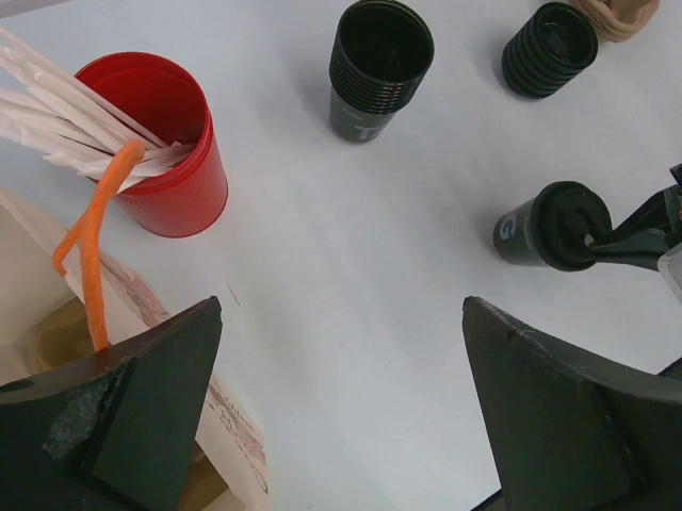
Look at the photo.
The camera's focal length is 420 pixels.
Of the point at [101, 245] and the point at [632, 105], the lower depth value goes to the point at [101, 245].
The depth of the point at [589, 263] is 40.5 cm.
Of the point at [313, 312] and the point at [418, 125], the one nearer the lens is the point at [313, 312].
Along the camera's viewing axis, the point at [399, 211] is 48.5 cm out.
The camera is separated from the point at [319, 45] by 51.3 cm.
